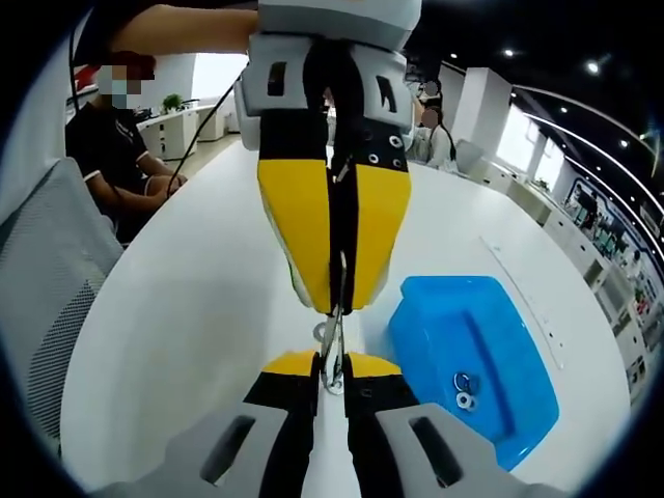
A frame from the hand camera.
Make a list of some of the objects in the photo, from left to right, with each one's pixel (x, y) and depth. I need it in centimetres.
1. white cabinet: [168, 136]; 215.3 cm
2. white cabinet: [214, 129]; 299.7 cm
3. metal washer: [465, 400]; 12.6 cm
4. white cabinet: [496, 178]; 234.5 cm

